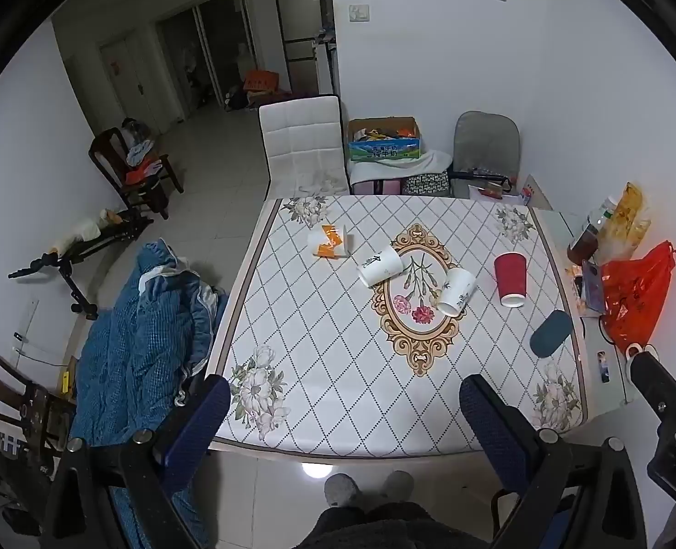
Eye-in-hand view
Distance from camera: which is greater, the point at 503,327 or the point at 547,151? -> the point at 547,151
What's the distance from my viewpoint to the point at 246,448? -> 0.476 metres
Tell me how far into the scene the point at 438,270 sits, measured from the camera. -> 0.672 metres
